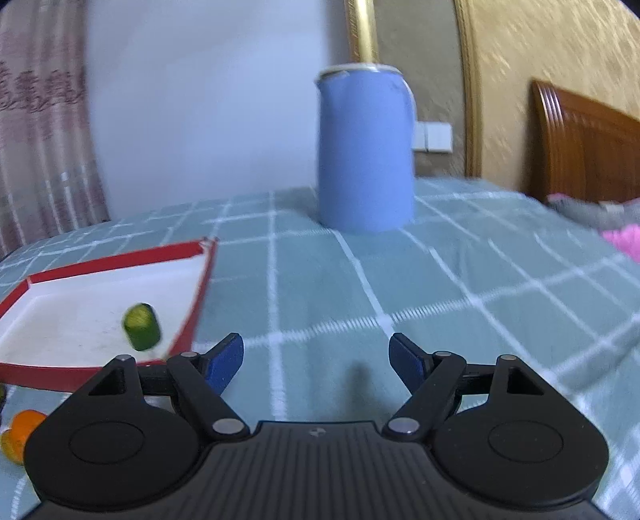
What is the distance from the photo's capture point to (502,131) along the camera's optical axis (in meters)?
0.79

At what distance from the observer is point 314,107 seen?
3.022 ft

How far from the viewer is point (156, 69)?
0.87m

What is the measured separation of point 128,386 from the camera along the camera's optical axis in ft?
0.22

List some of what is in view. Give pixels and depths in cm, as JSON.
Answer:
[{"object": "blue kettle", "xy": [365, 152], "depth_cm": 35.5}]

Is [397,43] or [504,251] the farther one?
[397,43]

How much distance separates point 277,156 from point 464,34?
2.571 ft

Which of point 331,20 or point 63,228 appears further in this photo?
point 63,228

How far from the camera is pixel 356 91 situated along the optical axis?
32.3 cm

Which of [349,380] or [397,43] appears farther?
[397,43]

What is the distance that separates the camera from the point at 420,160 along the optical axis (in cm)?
86.3

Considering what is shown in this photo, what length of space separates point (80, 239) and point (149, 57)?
0.86 metres

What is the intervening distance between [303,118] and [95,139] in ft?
3.24

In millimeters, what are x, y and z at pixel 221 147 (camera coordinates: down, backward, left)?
(-446, -1016, 354)

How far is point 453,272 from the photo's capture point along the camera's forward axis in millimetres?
284

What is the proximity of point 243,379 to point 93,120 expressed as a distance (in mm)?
1468

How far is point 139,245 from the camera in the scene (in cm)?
43.0

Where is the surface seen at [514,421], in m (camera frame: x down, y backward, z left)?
(0.035, -0.050, -0.045)
